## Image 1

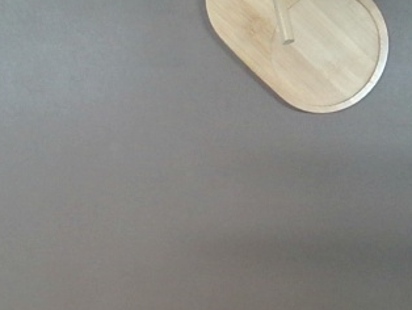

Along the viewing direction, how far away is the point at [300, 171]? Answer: 609 mm
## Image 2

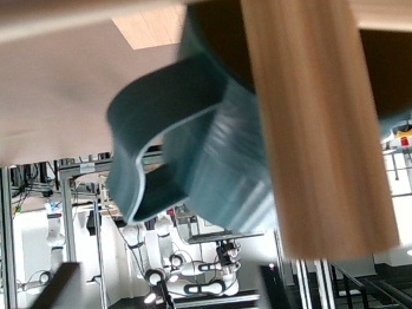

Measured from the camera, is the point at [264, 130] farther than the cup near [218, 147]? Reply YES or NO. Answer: NO
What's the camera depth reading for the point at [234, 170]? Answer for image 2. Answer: 134 mm
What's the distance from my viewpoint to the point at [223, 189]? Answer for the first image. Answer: 605 mm
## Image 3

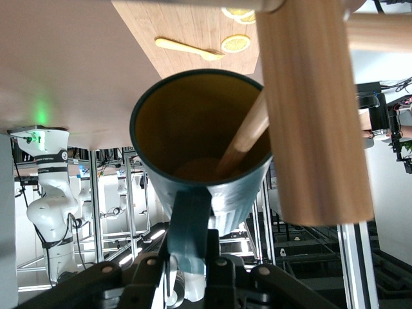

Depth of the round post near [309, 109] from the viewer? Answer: 62 mm
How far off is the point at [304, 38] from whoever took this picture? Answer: 63 mm
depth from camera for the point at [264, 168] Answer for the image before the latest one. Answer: 127 mm
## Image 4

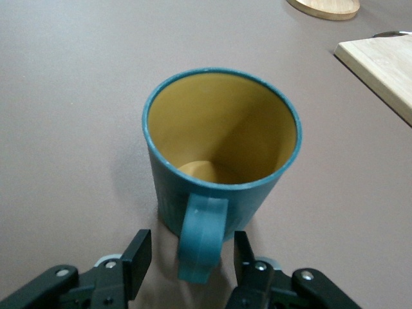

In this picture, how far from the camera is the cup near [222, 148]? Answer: 199 mm
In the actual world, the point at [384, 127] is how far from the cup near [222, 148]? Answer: 207 mm
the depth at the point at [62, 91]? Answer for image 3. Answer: 669 mm
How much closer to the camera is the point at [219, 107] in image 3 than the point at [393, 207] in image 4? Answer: 64 mm
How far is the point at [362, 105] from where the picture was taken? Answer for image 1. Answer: 607 mm
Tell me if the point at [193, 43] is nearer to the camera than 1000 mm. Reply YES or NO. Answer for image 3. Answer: YES
